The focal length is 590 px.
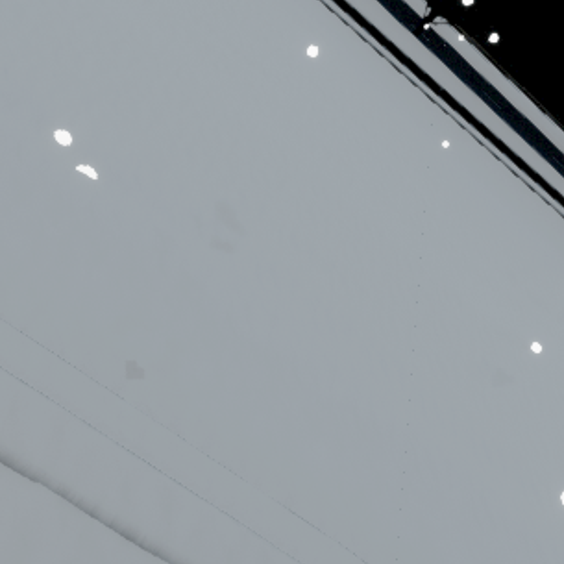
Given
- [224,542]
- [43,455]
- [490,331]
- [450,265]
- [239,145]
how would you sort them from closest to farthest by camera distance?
[43,455] < [224,542] < [239,145] < [490,331] < [450,265]

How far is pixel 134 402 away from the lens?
3.55 metres

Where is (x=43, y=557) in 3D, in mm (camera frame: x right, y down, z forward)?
(-978, 1134, 2547)

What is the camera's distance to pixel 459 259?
7869 millimetres

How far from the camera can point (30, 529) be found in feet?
8.45

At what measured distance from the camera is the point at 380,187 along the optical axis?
7740 millimetres

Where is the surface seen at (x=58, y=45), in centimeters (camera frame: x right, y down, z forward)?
(-198, -212, 532)

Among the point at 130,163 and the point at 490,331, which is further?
the point at 490,331

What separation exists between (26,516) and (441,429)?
3.64 metres

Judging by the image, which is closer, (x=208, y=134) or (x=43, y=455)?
(x=43, y=455)

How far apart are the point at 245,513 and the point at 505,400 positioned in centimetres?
382

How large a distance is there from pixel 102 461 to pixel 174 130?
11.7 ft

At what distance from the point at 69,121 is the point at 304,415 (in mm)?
2960

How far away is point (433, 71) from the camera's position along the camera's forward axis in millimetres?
12899

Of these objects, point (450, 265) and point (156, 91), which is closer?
point (156, 91)

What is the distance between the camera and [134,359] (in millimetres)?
3740

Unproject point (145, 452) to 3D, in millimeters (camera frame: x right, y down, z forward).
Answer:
(-735, 919, 3304)

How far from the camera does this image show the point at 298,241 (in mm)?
5729

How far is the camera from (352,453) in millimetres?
4389

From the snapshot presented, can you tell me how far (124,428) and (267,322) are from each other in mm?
1644

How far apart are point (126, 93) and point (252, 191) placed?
4.81ft

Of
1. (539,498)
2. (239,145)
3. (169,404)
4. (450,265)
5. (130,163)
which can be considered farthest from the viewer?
(450,265)

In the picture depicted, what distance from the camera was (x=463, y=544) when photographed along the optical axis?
449cm
